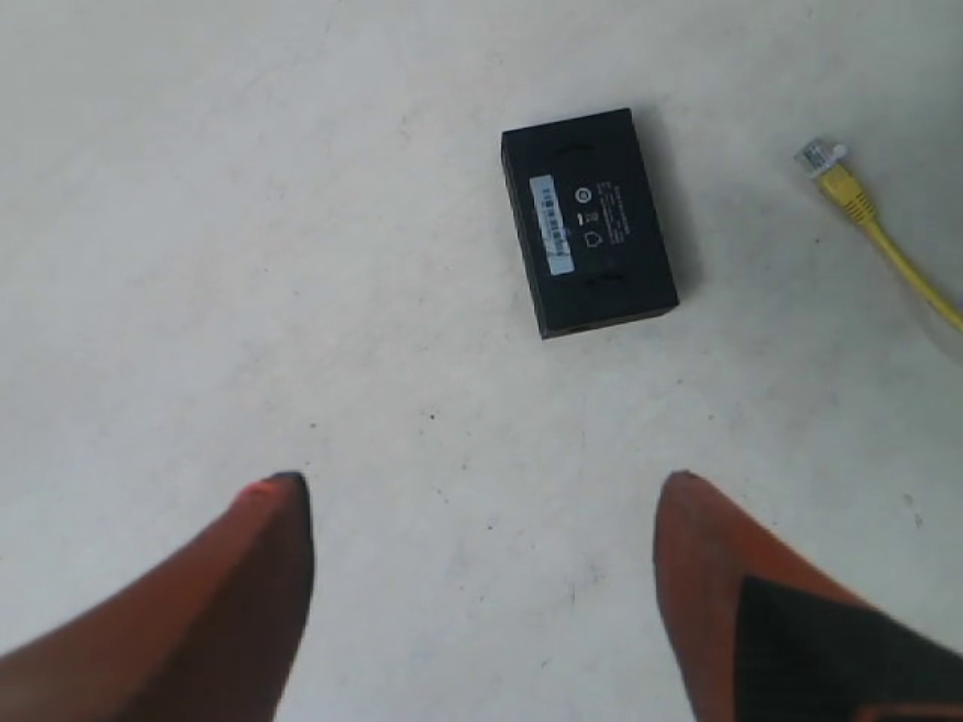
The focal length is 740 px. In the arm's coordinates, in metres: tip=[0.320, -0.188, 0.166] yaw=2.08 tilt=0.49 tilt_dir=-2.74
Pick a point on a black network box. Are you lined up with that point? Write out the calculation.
Black network box: at (596, 262)
Going straight down, the gripper lands at: (458, 466)
Gap right in the image ≈ 0.052 m
Gap up in the image ≈ 0.080 m
Image right, in the arm's axes = (cos(yaw), sin(yaw)) = (cos(2.08), sin(2.08)) = (-0.487, 0.873)
Image up, in the arm's axes = (-sin(yaw), cos(yaw)) = (-0.873, -0.487)
Move = gap right × image right + gap up × image up = 0.052 × (-0.487, 0.873) + 0.080 × (-0.873, -0.487) = (-0.095, 0.006) m
Goal = tip + move = (0.320, -0.188) + (-0.095, 0.006) = (0.225, -0.182) m
Distance to move = √((-0.095)² + 0.006²) = 0.095 m
Lined up (within 0.02 m)? 0.095 ≥ 0.02, so no
